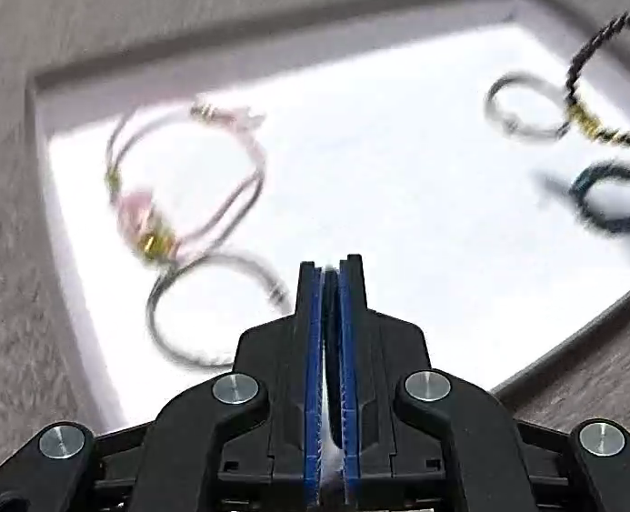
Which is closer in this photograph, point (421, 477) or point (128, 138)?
point (421, 477)

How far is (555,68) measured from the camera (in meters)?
0.295

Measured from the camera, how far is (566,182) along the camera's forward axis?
0.240 metres

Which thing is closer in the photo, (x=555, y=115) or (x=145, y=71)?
(x=145, y=71)

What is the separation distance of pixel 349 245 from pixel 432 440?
13.9cm

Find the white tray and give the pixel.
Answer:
(525,364)

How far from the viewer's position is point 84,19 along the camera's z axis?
288 millimetres

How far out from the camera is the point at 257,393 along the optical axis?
0.269ft

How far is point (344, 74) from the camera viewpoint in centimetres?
27.3

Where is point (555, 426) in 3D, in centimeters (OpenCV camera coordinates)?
(7.8, 6.0, 16.9)

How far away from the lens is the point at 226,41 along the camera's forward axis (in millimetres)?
241

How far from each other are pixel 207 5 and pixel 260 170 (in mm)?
140

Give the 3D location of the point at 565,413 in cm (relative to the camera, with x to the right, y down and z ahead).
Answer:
(8.3, 5.7, 17.2)

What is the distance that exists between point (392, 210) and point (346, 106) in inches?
2.55

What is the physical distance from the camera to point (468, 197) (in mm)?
231

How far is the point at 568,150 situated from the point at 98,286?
22.0 cm

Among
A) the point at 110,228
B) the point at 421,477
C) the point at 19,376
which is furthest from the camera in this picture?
the point at 110,228

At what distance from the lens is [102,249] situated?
196 millimetres
